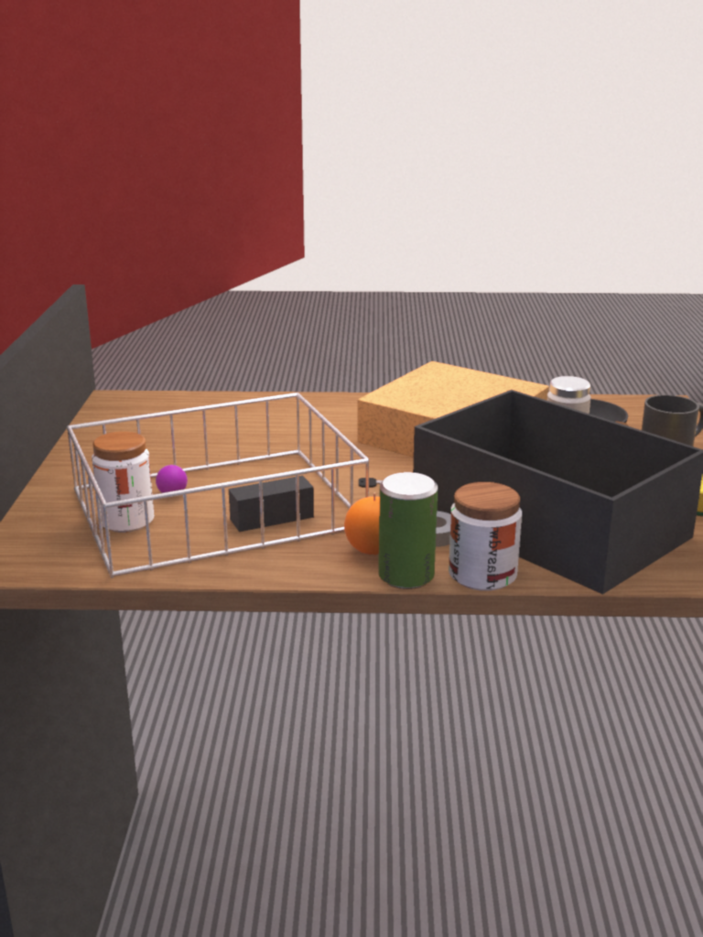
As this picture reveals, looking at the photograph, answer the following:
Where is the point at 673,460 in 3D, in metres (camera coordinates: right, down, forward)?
(0.402, -0.010, 1.326)

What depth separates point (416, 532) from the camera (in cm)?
119.4

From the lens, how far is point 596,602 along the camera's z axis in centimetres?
122.1

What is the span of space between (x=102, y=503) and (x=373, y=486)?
410 mm

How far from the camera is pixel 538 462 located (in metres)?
1.486

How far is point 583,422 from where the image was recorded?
4.625ft

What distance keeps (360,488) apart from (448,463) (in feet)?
0.585

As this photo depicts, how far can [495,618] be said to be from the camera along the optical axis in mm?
2838

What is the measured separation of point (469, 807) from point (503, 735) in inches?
9.96

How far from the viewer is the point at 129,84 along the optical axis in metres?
4.829

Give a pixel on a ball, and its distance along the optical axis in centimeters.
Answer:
[171, 479], 142.6 centimeters

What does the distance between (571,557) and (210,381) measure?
11.314 ft

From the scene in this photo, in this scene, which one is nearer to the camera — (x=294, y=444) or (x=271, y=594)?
(x=271, y=594)

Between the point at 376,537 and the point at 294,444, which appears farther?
the point at 294,444

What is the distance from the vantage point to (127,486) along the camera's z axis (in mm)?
1325

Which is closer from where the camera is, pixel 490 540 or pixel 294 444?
pixel 490 540

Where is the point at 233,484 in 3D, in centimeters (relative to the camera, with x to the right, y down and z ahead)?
(-14.0, 1.9, 126.5)

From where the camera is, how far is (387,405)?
5.149 feet
